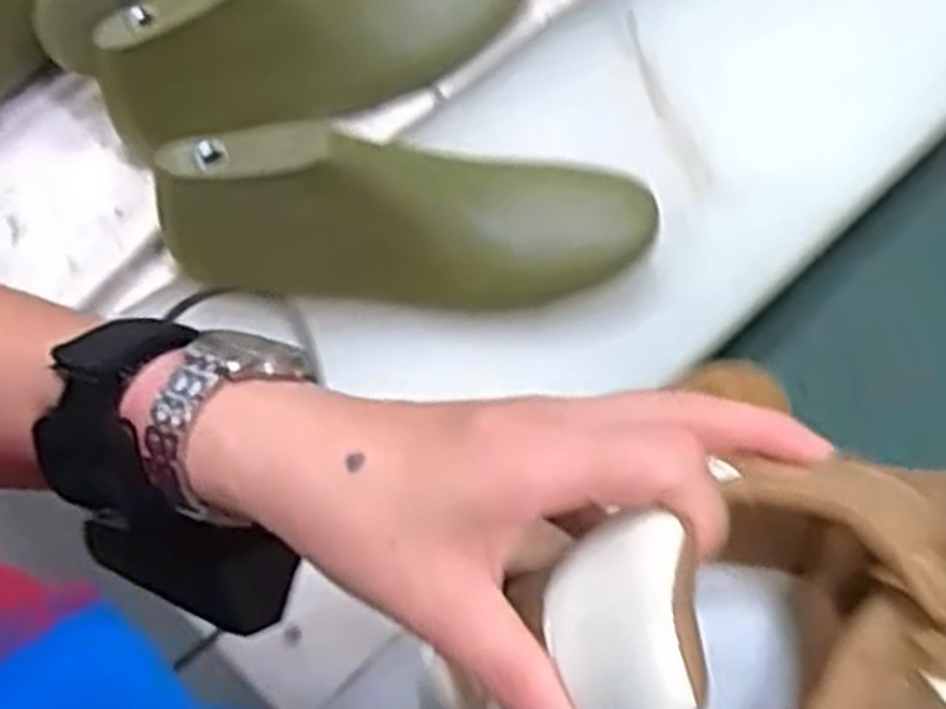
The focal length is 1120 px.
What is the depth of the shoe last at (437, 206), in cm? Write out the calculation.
Edges: (154, 193), (655, 241)
Actual span ≈ 27.3 cm
Apparent span = sqrt((655 - 154)^2 + (241 - 193)^2) = 503 px
Distance from the camera = focal length * actual span / apparent span = 1120 * 27.3 / 503 = 60.8 cm
